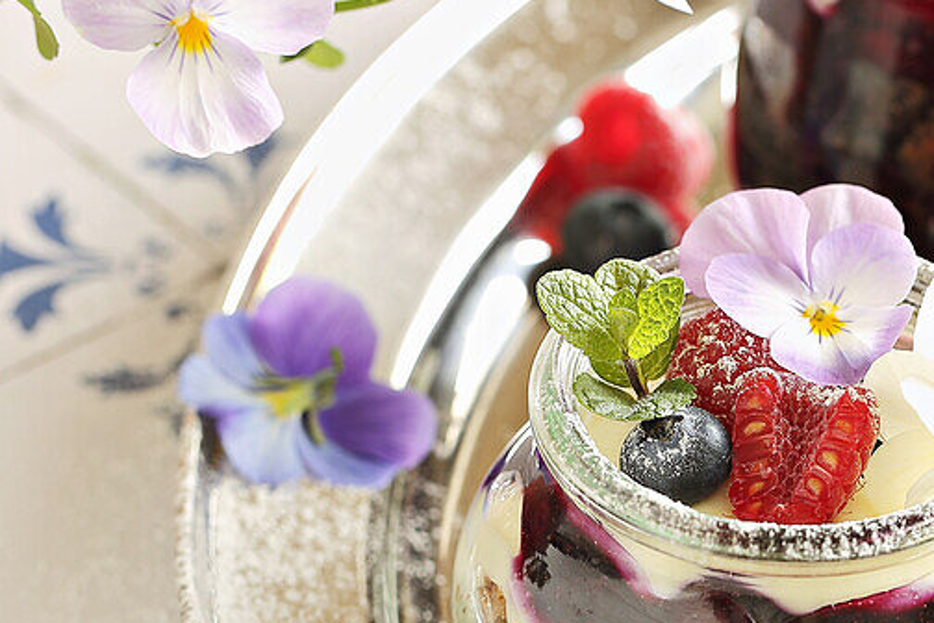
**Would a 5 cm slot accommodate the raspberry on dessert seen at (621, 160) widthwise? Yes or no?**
yes

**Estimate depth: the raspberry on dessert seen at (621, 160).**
0.530 m

